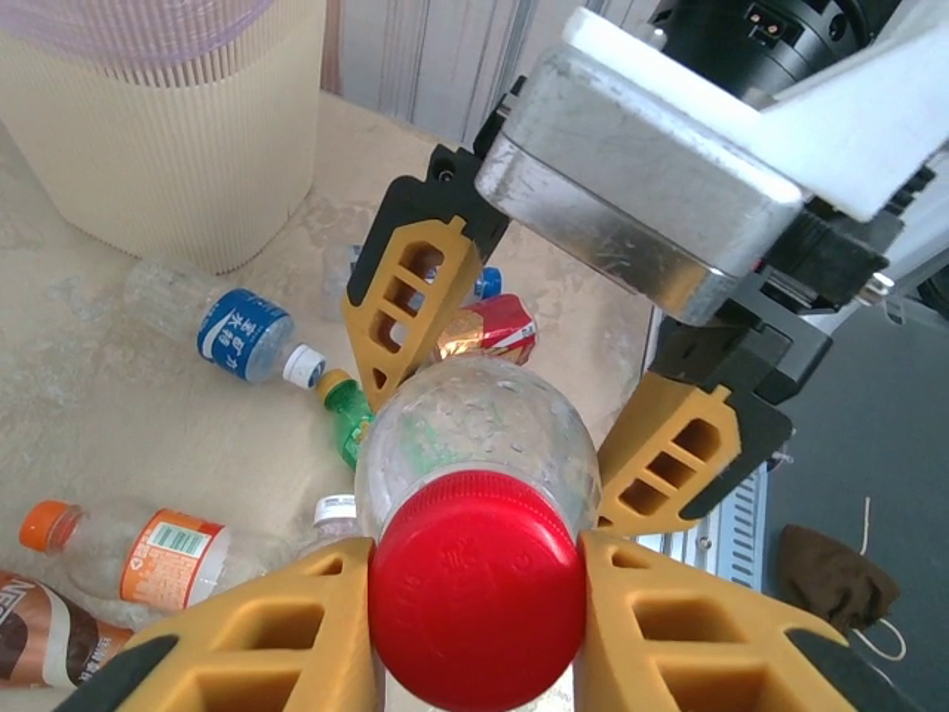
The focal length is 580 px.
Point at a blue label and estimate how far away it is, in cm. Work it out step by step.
Location: (242, 318)
Endpoints: (215, 362), (259, 297)
Size in the image = √((259 − 215)² + (362 − 297)²) = 78 px
Physical size ≈ 6.0 cm
Depth = focal length × physical size / size in the image = 580 × 6.0 / 78 = 44.6 cm
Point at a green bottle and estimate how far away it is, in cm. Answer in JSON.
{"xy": [344, 399], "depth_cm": 45.4}
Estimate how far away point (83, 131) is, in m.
0.387
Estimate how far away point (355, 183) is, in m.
0.629
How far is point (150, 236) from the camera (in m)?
0.476
